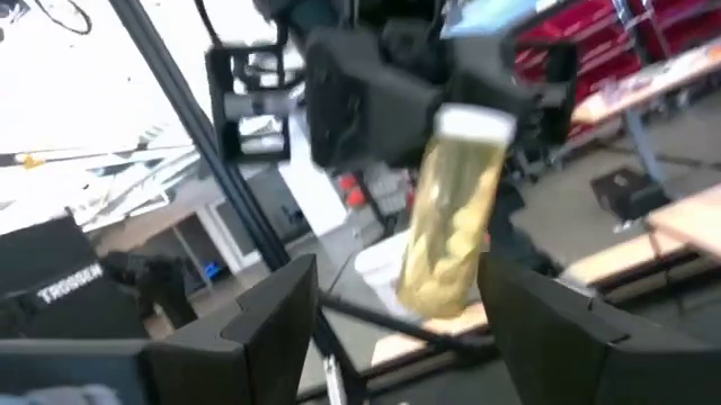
To be level with the yellow bottle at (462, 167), the gripper must still advance 0.8 cm.
With the gripper as reference, the white cap sits to the right.
Moving straight along its axis, the tool tip reaches the level of the white cap after 1.1 cm.
Measured left/right from the fingertips, the yellow bottle sits 1.9 cm to the right.
